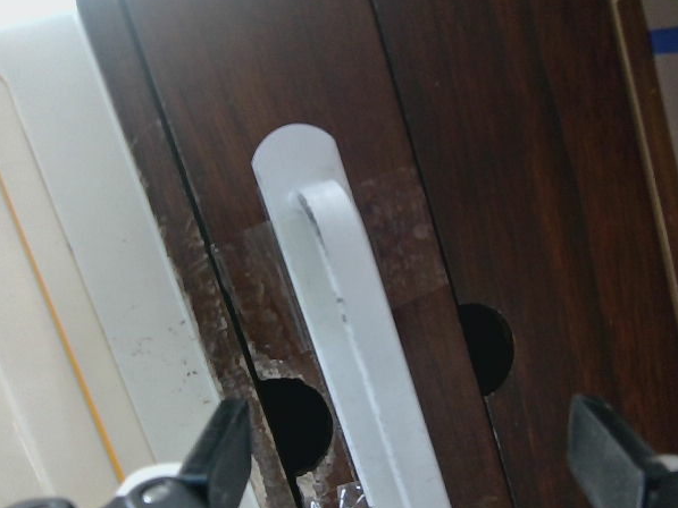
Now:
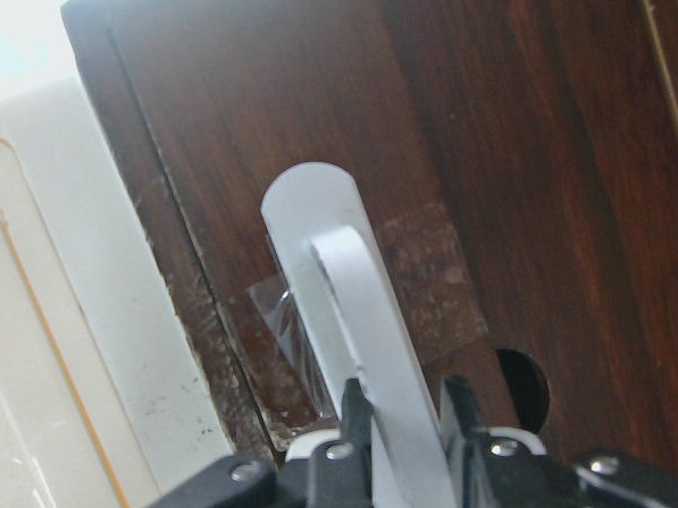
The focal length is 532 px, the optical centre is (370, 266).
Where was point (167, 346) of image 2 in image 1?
[156, 288]
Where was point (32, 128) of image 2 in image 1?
[28, 64]
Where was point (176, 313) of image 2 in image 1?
[168, 255]
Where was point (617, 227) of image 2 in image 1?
[579, 196]
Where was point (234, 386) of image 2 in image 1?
[222, 328]
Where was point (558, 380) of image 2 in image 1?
[522, 335]
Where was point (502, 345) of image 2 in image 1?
[473, 300]
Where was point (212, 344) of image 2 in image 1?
[203, 285]
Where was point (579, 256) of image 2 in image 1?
[545, 222]
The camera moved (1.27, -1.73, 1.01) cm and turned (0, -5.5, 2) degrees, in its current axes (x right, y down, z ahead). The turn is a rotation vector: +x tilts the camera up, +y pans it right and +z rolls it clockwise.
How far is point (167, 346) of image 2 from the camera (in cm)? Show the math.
Same point in image 1: (156, 288)
Lens distortion: small
Corrected for the turn = (156, 288) rotated by (0, 5.5, -2) degrees = (214, 294)
Disparity in y = 294 - 346 = -52 px
Pixels from centre = 294 - 266 = 28 px
Depth = (focal length * move down - pixels from centre * move ahead) / disparity = (532 * (-1.73) - 28 * 1.01) / (-52) = (-920.36 - 28.28) / (-52) = -948.64 / (-52) = 18.2 cm
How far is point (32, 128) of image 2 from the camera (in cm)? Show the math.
Same point in image 1: (28, 64)
Lens distortion: small
Corrected for the turn = (28, 64) rotated by (0, 5.5, -2) degrees = (90, 86)
Disparity in x = 90 - 32 = 58 px
Pixels from centre = 90 - 370 = -280 px
Depth = (focal length * move right - pixels from centre * move ahead) / disparity = (532 * 1.27 - (-280) * 1.01) / 58 = (675.64 - (-282.8)) / 58 = 958.44 / 58 = 16.5 cm
